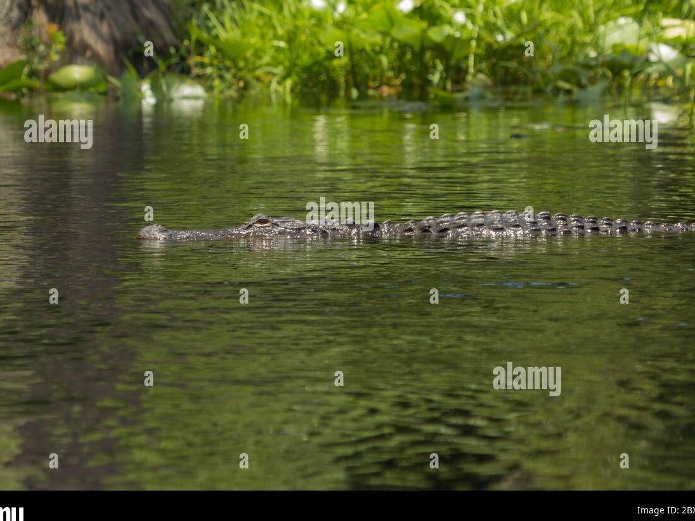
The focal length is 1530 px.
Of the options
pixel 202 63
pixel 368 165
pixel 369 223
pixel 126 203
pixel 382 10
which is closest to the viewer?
pixel 369 223

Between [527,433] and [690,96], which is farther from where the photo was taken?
[690,96]

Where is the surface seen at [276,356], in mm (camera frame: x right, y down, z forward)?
(-256, 348, 5569)

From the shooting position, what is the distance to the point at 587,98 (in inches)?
723

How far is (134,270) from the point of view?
746 cm

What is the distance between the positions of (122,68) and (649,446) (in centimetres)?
1752

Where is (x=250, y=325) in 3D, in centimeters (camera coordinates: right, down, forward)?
(-38, 26, 609)

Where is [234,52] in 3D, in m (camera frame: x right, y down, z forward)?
(-1.48, -2.73, 20.12)

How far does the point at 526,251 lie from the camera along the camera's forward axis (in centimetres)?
805

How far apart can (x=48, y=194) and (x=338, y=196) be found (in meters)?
2.04

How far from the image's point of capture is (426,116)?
17.0 m

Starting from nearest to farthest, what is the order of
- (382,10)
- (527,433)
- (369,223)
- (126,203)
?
1. (527,433)
2. (369,223)
3. (126,203)
4. (382,10)

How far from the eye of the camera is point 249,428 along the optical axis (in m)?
4.66

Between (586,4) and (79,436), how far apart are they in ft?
54.1

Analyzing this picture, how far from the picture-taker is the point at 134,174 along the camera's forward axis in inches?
464

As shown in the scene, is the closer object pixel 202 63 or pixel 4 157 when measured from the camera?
pixel 4 157

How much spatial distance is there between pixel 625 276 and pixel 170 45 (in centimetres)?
1495

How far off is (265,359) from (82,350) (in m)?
0.71

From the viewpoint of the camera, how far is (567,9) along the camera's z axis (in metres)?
20.1

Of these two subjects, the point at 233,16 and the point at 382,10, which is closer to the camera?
the point at 382,10

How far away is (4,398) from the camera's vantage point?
5.03 meters

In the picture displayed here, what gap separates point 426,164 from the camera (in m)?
12.2

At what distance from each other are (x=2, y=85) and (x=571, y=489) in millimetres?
16460
